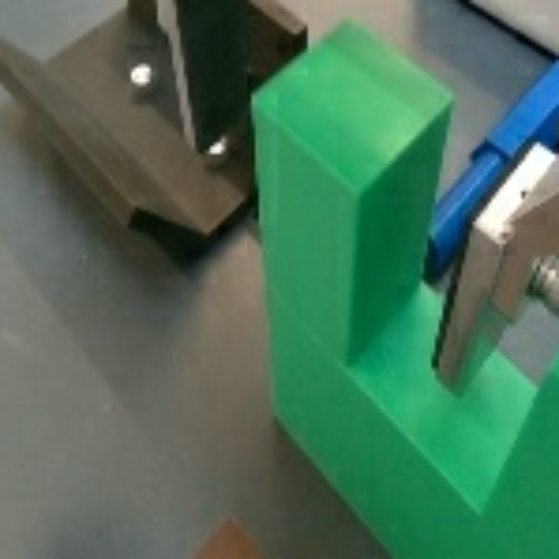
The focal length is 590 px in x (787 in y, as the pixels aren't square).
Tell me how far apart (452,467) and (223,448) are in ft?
0.28

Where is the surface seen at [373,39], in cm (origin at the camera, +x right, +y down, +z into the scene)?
(2.1, -3.9, 13.0)

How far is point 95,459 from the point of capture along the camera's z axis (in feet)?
0.64

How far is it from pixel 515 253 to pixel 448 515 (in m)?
0.06

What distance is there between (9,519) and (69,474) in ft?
0.07

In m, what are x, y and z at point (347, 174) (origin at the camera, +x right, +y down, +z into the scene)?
(0.013, -0.015, 0.112)

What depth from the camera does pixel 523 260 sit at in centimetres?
10.7

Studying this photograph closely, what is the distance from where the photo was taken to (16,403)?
205 mm

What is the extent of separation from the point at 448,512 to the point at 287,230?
6.3 cm

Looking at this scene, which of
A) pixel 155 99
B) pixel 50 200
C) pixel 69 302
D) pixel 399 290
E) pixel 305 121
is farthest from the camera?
pixel 155 99

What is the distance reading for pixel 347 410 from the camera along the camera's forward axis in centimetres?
15.4

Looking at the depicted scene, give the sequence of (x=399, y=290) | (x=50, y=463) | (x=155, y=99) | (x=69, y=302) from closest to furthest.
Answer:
(x=399, y=290) < (x=50, y=463) < (x=69, y=302) < (x=155, y=99)

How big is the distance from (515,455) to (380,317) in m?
0.05

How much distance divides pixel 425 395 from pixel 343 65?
6.1 centimetres

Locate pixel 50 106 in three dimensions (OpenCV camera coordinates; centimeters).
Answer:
(-8.7, -4.9, 22.9)

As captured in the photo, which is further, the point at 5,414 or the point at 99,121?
the point at 99,121

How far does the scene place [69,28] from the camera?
31.2 cm

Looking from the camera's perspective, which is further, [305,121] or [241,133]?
[241,133]

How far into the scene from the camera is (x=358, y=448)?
159mm

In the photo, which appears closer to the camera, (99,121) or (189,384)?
(189,384)

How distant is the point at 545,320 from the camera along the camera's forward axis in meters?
0.21

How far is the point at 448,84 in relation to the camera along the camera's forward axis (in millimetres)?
281

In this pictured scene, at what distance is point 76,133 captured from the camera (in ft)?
0.74
